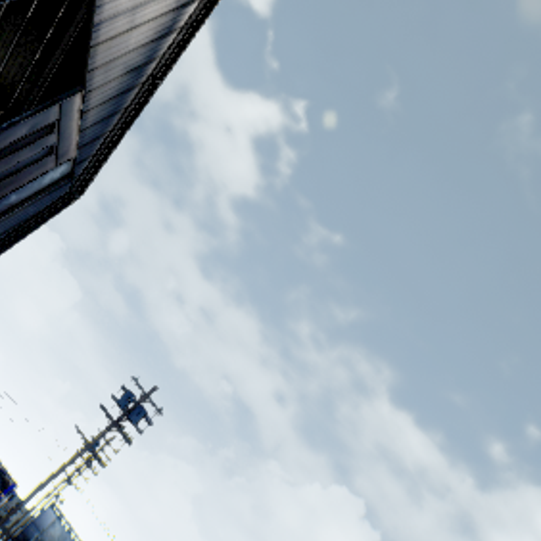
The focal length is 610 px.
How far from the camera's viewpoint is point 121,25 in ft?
62.0

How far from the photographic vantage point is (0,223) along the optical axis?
82.2 feet

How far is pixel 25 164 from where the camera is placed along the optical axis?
873 inches

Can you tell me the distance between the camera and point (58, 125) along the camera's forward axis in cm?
2108

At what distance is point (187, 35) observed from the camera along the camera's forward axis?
73.6ft

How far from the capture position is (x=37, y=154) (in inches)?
873

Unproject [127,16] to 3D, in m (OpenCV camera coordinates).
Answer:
(-4.68, -8.35, 18.65)

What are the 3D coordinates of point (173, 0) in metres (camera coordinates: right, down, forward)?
(-3.39, -9.43, 19.87)

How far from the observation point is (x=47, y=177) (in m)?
24.4

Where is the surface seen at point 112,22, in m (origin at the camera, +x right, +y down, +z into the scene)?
(-5.09, -8.02, 18.32)

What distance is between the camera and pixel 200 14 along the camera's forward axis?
2182 cm

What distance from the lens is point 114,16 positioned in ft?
59.4
